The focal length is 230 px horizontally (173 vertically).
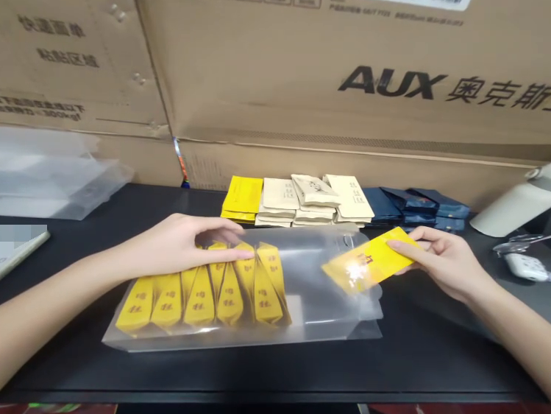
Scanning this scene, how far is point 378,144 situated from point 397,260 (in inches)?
9.71

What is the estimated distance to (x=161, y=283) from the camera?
22.3 centimetres

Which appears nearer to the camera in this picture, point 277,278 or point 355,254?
point 277,278

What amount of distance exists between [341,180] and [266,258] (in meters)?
0.240

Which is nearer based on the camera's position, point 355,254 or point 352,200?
point 355,254

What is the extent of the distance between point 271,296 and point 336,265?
0.309ft

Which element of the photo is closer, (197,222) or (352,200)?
(197,222)

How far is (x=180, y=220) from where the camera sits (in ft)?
0.783

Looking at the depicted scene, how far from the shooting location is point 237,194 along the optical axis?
40.1cm

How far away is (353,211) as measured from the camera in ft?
1.151

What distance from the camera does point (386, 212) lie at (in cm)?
37.4

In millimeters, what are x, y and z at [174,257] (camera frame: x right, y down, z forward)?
(-97, 66, 226)

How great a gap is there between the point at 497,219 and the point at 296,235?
391 mm

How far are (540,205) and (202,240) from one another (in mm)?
530

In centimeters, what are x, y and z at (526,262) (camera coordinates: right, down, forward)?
(39.8, 11.5, 33.3)

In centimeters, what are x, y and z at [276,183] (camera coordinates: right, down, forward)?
(0.3, -5.5, 42.3)

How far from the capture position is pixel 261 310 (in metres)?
0.199

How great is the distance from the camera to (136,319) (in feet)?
0.617

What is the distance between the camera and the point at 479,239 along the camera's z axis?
1.414 feet

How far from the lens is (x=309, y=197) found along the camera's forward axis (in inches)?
13.08

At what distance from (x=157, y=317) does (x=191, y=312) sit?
0.088ft
